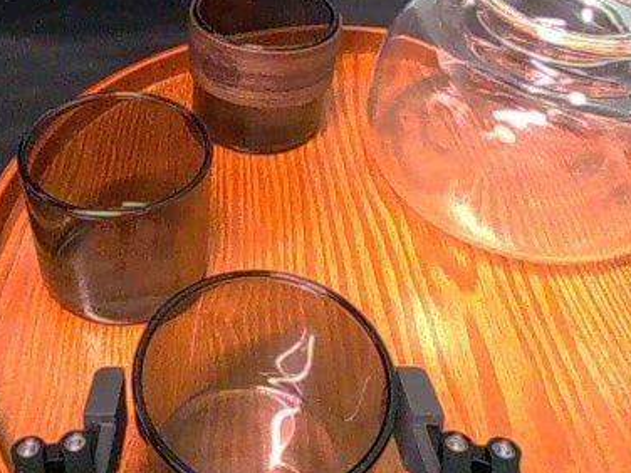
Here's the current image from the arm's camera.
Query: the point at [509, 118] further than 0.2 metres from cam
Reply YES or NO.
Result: YES.
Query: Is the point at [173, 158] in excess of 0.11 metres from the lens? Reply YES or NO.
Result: YES.
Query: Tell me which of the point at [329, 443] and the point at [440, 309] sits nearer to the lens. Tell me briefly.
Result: I'd say the point at [329, 443].
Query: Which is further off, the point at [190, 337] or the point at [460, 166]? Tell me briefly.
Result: The point at [460, 166] is more distant.
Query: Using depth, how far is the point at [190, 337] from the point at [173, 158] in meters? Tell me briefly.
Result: It's about 0.092 metres.
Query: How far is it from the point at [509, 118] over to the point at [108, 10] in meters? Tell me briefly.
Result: I'd say 0.276 metres.
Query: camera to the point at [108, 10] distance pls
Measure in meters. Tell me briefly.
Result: The camera is 0.407 metres from the point at [108, 10].
